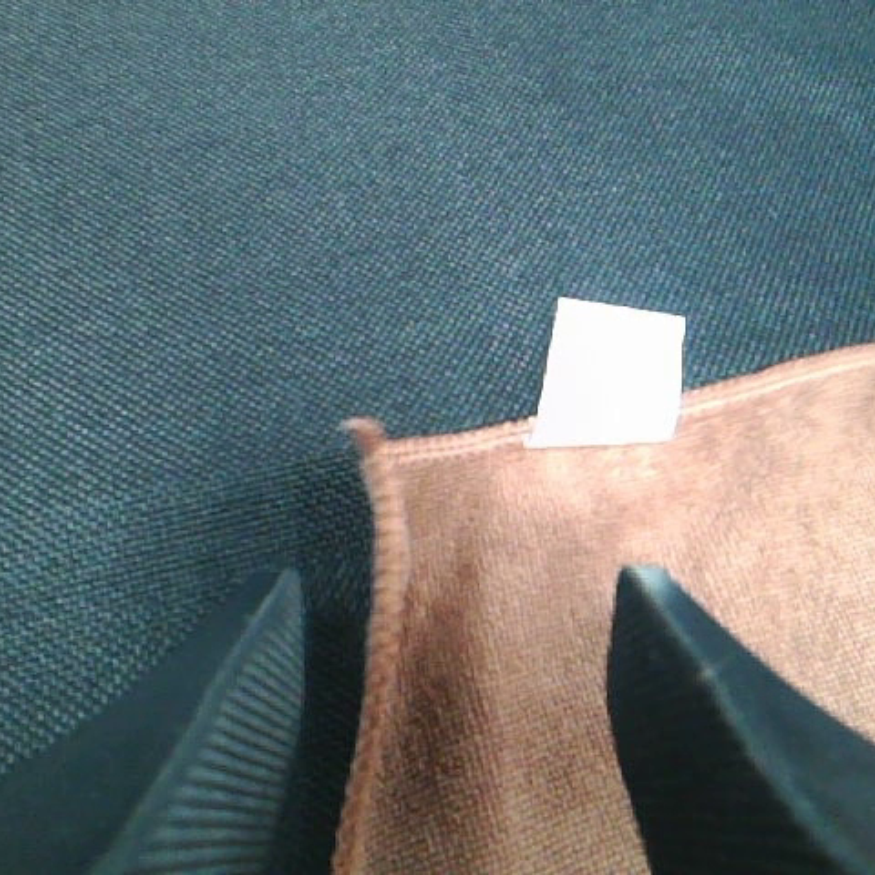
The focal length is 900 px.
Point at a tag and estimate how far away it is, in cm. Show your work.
Location: (609, 374)
Edges: (543, 371), (682, 393)
Size in pixels = √((682 − 543)² + (393 − 371)²) = 141 px
Real size ≈ 2.9 cm
Depth = focal length × real size ÷ size in pixels = 900 × 2.9 ÷ 141 = 18.5 cm
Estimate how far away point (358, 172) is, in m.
0.208
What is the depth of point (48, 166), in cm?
20.3
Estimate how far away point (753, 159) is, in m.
0.219
